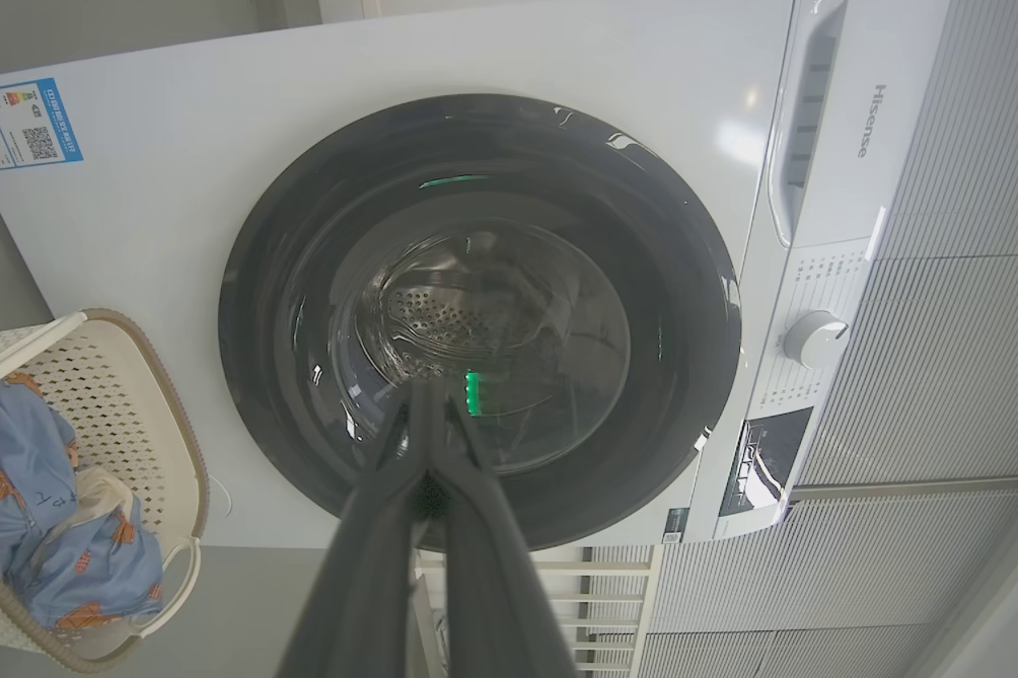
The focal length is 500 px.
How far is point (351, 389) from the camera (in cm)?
55.7
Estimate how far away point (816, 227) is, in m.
0.433
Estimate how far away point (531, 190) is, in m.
0.415
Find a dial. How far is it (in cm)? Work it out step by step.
Location: (813, 339)
Endpoints: (803, 365), (824, 310)
Span in pixels = sqrt((824 - 803)**2 + (365 - 310)**2) = 59 px
Real span ~ 5.6 cm
Distance from the camera = focal length * real span / span in pixels = 500 * 5.6 / 59 = 47.5 cm
